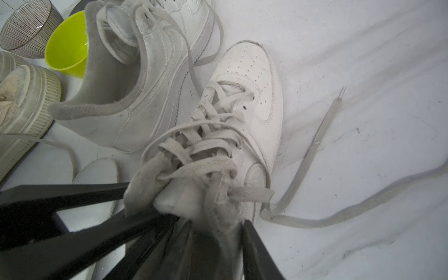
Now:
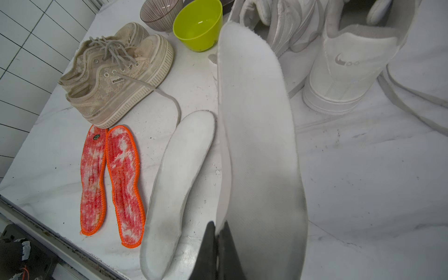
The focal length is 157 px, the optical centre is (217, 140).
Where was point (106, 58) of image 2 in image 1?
out of view
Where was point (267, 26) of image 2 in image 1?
[137, 49]
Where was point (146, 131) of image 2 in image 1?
hidden
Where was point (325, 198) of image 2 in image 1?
hidden
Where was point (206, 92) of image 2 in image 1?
hidden
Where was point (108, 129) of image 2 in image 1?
out of view
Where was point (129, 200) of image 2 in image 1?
out of view
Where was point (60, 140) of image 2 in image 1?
out of view
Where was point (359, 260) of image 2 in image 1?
out of view
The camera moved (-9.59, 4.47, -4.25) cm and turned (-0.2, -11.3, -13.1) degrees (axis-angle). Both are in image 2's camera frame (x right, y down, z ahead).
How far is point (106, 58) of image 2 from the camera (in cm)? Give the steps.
Same point in image 1: out of view, so can't triangulate
Depth ≈ 34.3 cm
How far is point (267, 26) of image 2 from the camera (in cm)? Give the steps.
Same point in image 1: (137, 49)
Lens distortion: small, but non-square pixels can throw off triangulation
Depth ≈ 21.8 cm
